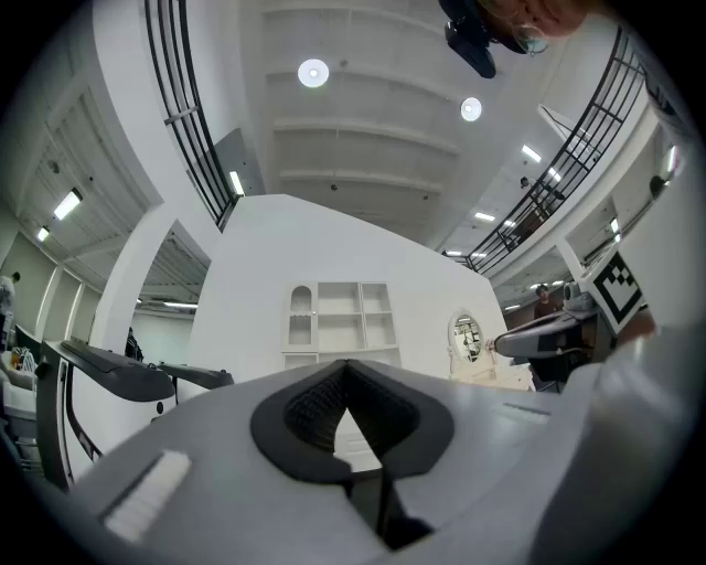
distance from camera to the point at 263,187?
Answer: 367.7 cm
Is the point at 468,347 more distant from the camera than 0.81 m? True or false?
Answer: true
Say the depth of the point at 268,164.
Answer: 356.6 cm
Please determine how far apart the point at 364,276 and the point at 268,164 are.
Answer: 406.9 cm
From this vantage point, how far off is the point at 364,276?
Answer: 195.9 cm
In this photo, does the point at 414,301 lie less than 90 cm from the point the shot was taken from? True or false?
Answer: false
